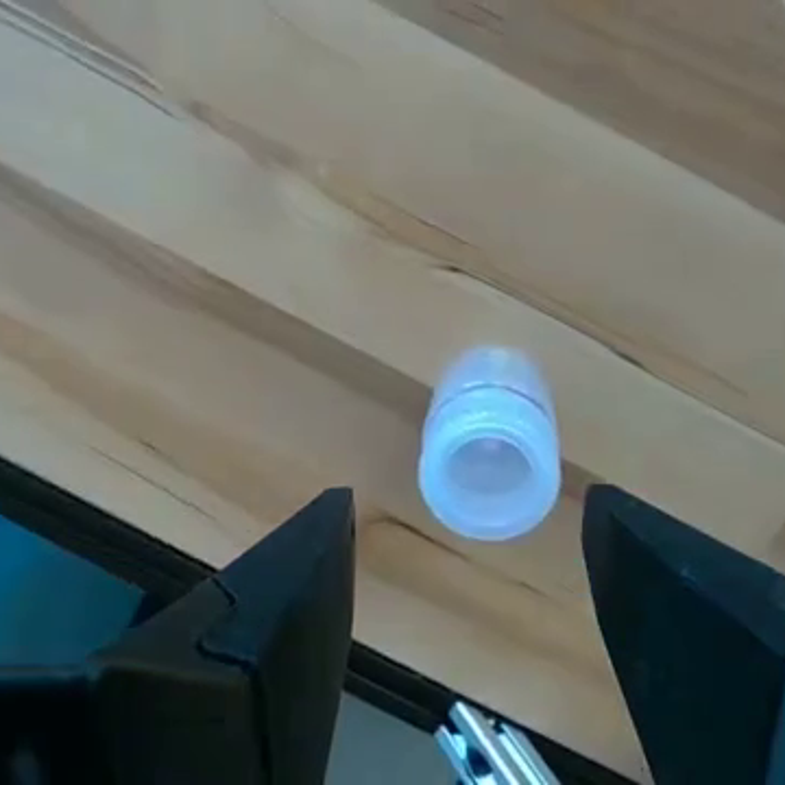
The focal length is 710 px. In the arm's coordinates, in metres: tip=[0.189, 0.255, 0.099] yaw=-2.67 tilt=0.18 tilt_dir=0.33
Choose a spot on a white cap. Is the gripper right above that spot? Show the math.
White cap: pixel (489, 459)
Going straight down, the gripper lands at: (505, 382)
Offset right in the image: about -0.002 m
Offset up in the image: about -0.015 m
Image right, in the arm's axes = (cos(yaw), sin(yaw)) = (cos(-2.67), sin(-2.67)) = (-0.891, -0.454)
Image up, in the arm's axes = (-sin(yaw), cos(yaw)) = (0.454, -0.891)
Move = offset right * image right + offset up * image up = -0.002 * (-0.891, -0.454) + (-0.015) * (0.454, -0.891) = (-0.005, 0.014) m
Target = tip + move = (0.189, 0.255) + (-0.005, 0.014) = (0.184, 0.269) m
Length of the move = sqrt((-0.005)^2 + 0.014^2) = 0.015 m
Lined up (within 0.02 m)? 0.015 < 0.02, so yes
